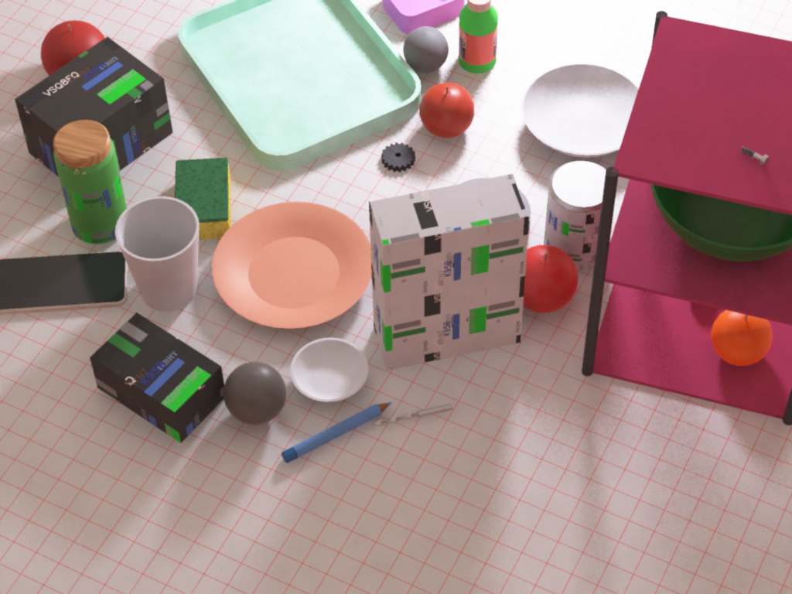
the depth at the spot at x=168, y=319?
[A] 2.0 meters
[B] 3.3 meters
Answer: [A] 2.0 meters
the depth at the gear at x=397, y=157?
[A] 3.5 meters
[B] 1.3 meters
[C] 2.1 meters
[D] 5.7 meters
Answer: [C] 2.1 meters
the depth at the spot at x=476, y=54?
[A] 3.2 meters
[B] 1.5 meters
[C] 2.2 meters
[D] 4.6 meters
Answer: [C] 2.2 meters
the depth at the spot at x=674, y=299?
[A] 4.3 meters
[B] 9.4 meters
[C] 2.0 meters
Answer: [C] 2.0 meters
